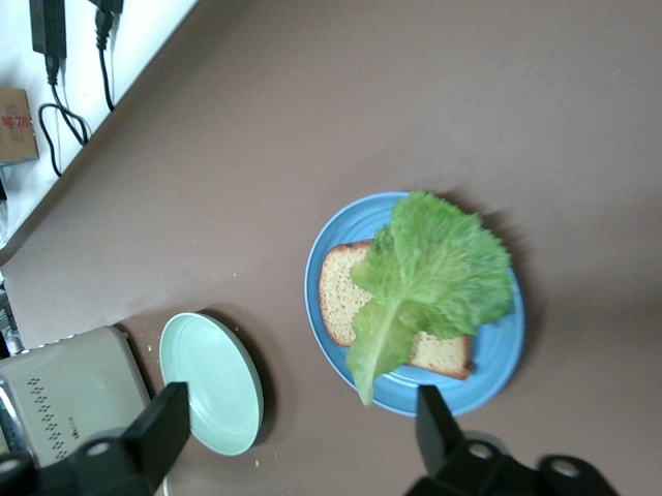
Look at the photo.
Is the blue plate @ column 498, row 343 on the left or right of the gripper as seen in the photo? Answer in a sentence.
It's right for the blue plate @ column 498, row 343.

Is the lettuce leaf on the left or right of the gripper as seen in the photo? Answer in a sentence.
It's right for the lettuce leaf.

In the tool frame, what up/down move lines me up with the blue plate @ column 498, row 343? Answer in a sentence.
Move the gripper 1.2 in down.

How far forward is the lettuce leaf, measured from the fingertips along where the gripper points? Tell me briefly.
Around 5.4 in forward.

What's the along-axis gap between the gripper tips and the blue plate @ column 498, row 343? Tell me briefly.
Approximately 5.7 in.

